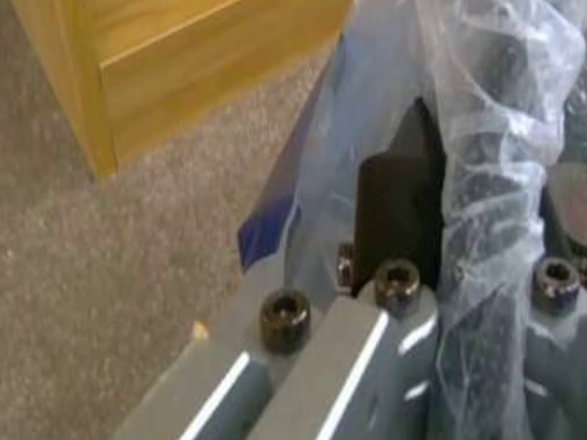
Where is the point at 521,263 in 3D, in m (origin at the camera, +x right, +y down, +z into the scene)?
(0.040, 0.006, 0.096)

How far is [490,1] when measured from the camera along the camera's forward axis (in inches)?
4.05

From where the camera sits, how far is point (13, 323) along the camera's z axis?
0.409 metres

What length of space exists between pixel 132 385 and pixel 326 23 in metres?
0.266

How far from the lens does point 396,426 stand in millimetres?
97

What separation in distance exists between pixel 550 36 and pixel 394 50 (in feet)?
0.162

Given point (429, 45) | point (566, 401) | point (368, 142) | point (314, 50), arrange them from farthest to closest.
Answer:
point (314, 50), point (368, 142), point (429, 45), point (566, 401)

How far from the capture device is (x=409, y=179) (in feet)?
0.367

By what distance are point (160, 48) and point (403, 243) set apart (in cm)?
32.1

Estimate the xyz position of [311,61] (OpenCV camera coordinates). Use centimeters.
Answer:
(1.8, -10.9, 51.2)

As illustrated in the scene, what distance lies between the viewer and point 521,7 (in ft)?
0.330

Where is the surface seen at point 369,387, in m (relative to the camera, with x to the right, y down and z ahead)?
(0.012, 0.019, 0.085)

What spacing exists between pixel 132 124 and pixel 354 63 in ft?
1.007

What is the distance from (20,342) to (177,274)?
0.330 feet

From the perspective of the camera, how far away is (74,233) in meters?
0.437

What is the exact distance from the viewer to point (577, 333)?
0.091 m

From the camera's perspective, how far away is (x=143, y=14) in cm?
39.6

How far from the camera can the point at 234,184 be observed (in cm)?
46.4

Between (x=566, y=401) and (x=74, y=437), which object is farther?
(x=74, y=437)

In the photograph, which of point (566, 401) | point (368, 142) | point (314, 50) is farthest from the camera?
point (314, 50)

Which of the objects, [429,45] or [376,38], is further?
[376,38]

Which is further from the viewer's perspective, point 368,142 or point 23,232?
point 23,232

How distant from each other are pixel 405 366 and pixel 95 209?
387 millimetres
